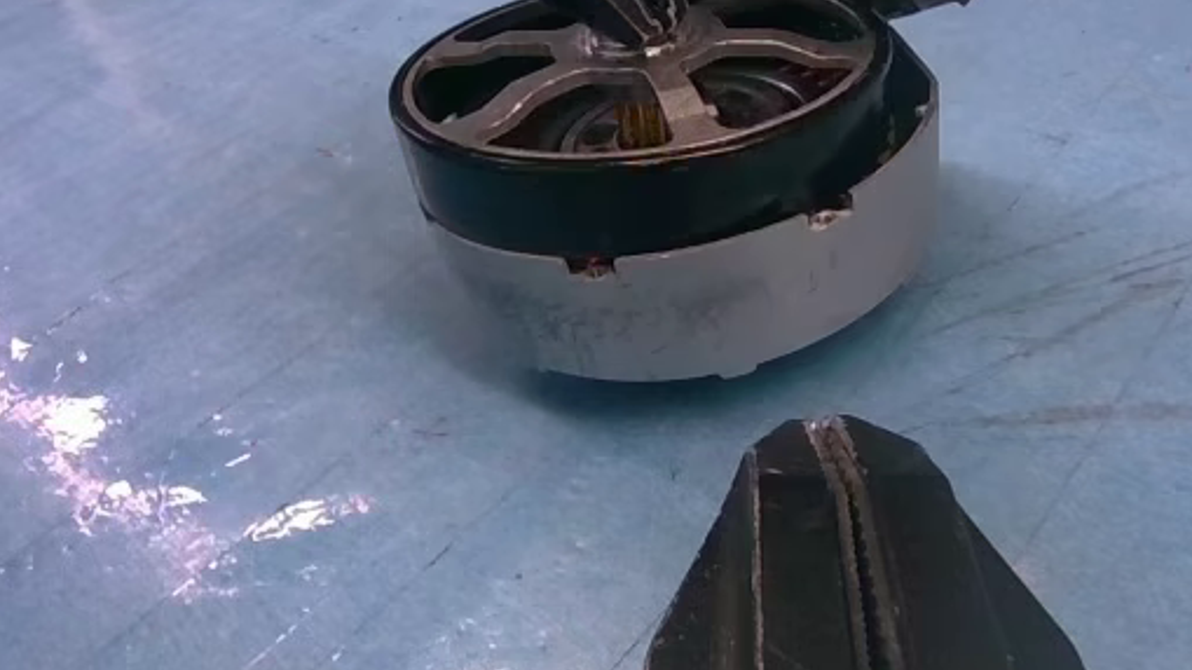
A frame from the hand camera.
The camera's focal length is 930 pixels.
Sanity check: how long is the grey motor housing really in millimetres? No need to be exact.
85 mm
From where this photo was taken, how far away is the grey motor housing in millimetres? No need to be exact.
139 mm
How wide does the grey motor housing measure in millimetres? No need to be exact.
53 mm
